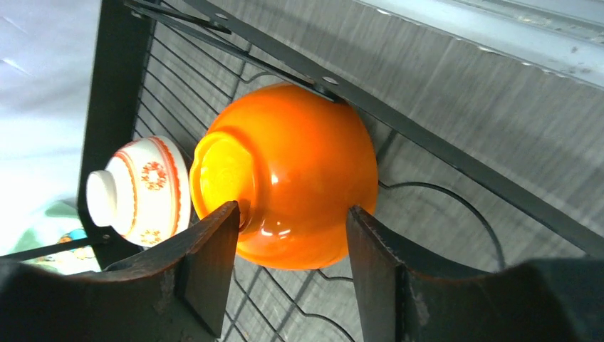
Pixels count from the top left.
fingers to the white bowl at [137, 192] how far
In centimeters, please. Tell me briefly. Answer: About 17.3 cm.
